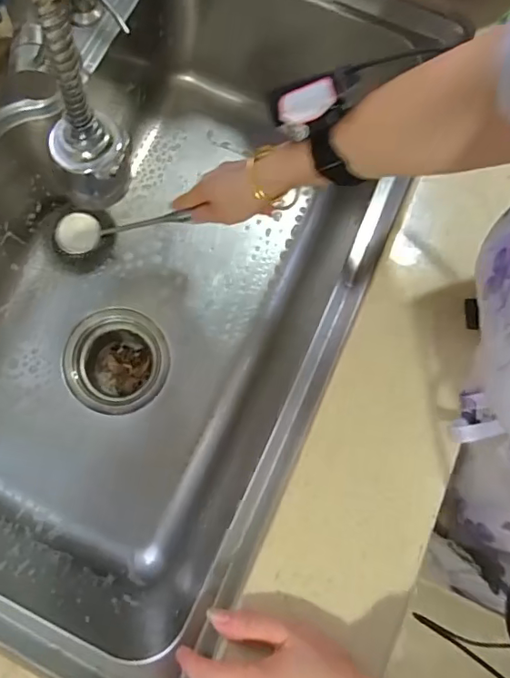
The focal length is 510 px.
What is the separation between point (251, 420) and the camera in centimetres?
67.1

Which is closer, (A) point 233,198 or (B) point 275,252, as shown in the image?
(A) point 233,198

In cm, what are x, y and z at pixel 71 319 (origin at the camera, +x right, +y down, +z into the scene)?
(-25.2, -2.9, 65.5)

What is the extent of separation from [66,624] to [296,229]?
0.54 m

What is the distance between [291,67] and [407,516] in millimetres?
553

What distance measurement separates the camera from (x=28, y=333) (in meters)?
0.64

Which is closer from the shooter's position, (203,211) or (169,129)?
(203,211)

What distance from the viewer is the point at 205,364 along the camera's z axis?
67.7 centimetres

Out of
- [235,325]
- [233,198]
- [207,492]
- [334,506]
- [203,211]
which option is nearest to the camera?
[334,506]

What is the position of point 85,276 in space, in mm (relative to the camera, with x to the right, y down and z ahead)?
(-239, -88, 668)

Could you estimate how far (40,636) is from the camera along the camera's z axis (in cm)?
40.1

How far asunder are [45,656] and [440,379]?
0.39m

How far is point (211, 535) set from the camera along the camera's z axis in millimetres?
607

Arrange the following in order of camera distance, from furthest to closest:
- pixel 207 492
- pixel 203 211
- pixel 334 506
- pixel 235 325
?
pixel 235 325
pixel 207 492
pixel 203 211
pixel 334 506

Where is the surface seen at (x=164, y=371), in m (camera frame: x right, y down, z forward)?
(-0.126, 0.040, 0.666)

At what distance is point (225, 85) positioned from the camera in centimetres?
72.4

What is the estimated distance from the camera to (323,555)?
425mm

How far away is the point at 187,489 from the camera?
62.6 cm

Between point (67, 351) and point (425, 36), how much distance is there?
56.2 centimetres

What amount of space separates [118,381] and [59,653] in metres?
0.36

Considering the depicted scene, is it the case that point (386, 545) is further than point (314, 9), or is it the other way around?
point (314, 9)

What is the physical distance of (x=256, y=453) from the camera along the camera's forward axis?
66.1cm

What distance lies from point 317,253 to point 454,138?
32.1 centimetres
